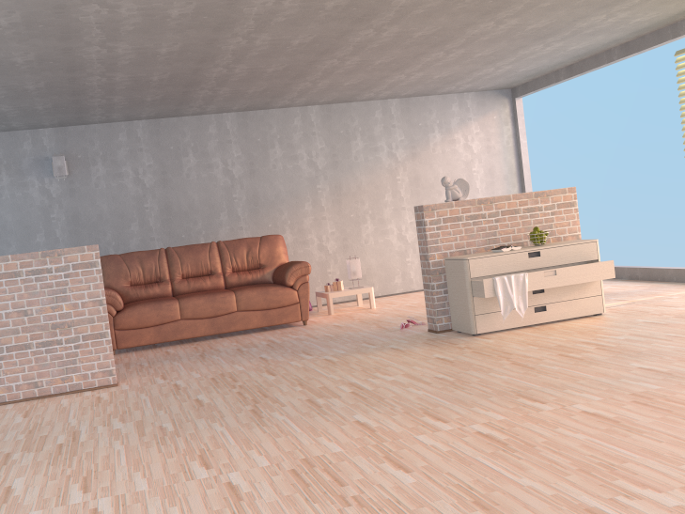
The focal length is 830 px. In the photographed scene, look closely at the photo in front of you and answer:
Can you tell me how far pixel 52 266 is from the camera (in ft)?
19.7

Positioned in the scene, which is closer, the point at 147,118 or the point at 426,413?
the point at 426,413

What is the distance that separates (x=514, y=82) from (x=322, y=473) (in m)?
8.04

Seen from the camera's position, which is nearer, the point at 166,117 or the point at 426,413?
the point at 426,413

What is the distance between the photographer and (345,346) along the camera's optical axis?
22.1 ft

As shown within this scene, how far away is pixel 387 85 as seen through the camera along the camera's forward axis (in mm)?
9485

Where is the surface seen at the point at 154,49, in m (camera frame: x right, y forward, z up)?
(-1.42, 6.31, 1.57)

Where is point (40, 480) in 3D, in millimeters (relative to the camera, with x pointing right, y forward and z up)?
(-1372, 3755, -1017)

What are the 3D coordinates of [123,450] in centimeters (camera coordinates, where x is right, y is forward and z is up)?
(-109, 413, -97)

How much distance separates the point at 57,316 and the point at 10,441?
1.48 m

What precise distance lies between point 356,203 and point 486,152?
6.24ft

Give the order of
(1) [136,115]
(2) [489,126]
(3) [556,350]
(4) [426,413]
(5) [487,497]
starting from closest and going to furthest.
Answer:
(5) [487,497] < (4) [426,413] < (3) [556,350] < (1) [136,115] < (2) [489,126]

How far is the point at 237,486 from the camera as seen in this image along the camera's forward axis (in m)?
3.32

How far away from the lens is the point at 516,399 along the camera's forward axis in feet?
13.8

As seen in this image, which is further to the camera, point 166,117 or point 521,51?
point 166,117

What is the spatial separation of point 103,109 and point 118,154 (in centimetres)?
105

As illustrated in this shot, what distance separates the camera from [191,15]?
5497 millimetres

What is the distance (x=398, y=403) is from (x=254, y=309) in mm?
4068

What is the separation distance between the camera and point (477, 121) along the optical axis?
10.9m

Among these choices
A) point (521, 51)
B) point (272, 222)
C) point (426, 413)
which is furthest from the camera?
point (272, 222)

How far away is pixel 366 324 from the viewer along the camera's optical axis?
797 centimetres

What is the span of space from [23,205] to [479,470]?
24.9ft

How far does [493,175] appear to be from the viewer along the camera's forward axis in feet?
36.0
